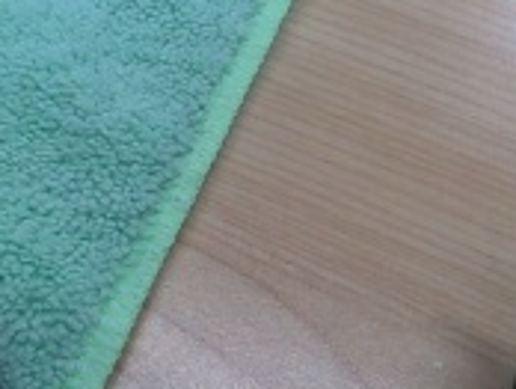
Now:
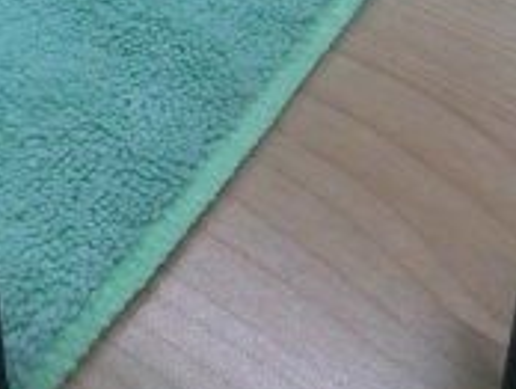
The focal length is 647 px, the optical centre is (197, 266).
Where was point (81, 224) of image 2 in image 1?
out of view
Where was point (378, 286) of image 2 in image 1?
out of view
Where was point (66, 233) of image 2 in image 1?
out of view
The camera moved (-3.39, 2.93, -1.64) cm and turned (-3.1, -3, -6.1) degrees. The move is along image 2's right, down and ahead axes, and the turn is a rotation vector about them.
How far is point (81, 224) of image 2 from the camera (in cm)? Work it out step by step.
Same point in image 1: out of view, so can't triangulate
Depth ≈ 11.6 cm
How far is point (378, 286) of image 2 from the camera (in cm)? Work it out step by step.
Same point in image 1: out of view, so can't triangulate
Depth ≈ 11.1 cm
